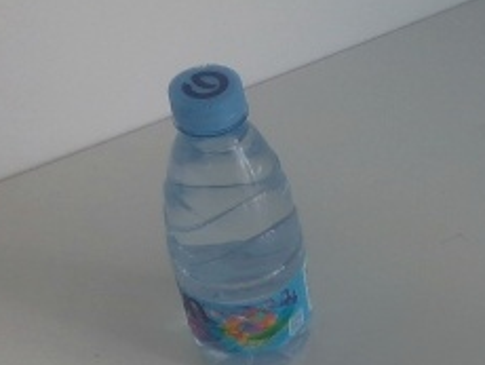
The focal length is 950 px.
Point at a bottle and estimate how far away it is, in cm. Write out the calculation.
Pixel: (237, 224)
Edges: (168, 234), (293, 203)
Size in the image = √((293 − 168)² + (234 − 203)²) = 129 px
Real size ≈ 5.9 cm
Depth = focal length × real size ÷ size in the image = 950 × 5.9 ÷ 129 = 43.4 cm
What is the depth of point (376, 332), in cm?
50.9
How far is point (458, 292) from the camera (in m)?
0.525
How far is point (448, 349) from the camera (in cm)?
49.7
